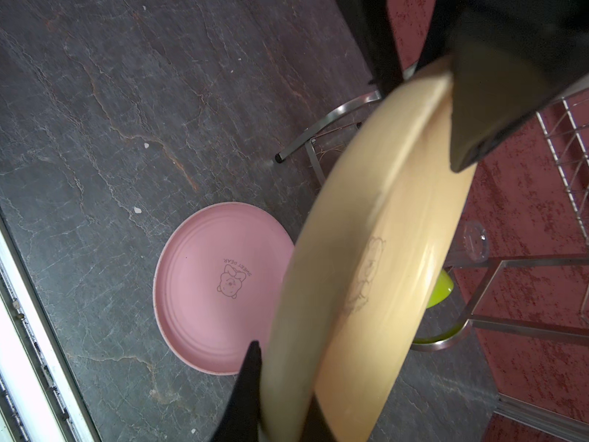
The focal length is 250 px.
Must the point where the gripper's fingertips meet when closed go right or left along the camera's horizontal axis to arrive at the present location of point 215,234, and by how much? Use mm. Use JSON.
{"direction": "left", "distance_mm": 96}

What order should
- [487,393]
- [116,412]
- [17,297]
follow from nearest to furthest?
1. [17,297]
2. [116,412]
3. [487,393]

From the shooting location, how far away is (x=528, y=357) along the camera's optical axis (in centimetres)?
65.2

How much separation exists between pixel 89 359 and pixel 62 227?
0.443 ft

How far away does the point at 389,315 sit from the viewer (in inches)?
7.03

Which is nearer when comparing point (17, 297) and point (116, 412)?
point (17, 297)

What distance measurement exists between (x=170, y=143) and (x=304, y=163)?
224mm

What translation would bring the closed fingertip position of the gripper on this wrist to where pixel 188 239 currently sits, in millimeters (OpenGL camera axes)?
(-123, 27, -206)

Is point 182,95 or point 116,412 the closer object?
point 116,412

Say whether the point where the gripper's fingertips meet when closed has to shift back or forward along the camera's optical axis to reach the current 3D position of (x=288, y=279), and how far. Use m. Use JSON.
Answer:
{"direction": "back", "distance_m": 0.028}

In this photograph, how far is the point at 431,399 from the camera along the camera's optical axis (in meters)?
0.55

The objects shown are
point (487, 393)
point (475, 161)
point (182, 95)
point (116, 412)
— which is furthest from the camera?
point (487, 393)

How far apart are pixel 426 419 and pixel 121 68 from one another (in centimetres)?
77.0

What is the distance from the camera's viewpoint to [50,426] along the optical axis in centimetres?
22.1

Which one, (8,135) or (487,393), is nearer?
(8,135)

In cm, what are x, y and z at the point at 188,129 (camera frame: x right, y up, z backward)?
(-15.1, 12.2, -33.6)

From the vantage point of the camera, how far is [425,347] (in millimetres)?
360

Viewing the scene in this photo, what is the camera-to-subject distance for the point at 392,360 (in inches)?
7.12

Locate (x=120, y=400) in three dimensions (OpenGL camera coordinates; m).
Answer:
(-0.189, -0.182, -0.255)

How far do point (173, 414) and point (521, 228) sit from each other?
694 mm

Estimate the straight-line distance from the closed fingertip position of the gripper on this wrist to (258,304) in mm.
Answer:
266

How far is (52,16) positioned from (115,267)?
29.0 centimetres

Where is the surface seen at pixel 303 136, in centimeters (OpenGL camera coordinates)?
(1.1, 11.2, -35.2)

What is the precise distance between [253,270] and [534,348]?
2.281ft

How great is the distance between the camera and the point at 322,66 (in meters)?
0.51

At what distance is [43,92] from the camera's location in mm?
247

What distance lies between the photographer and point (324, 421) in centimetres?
6.3
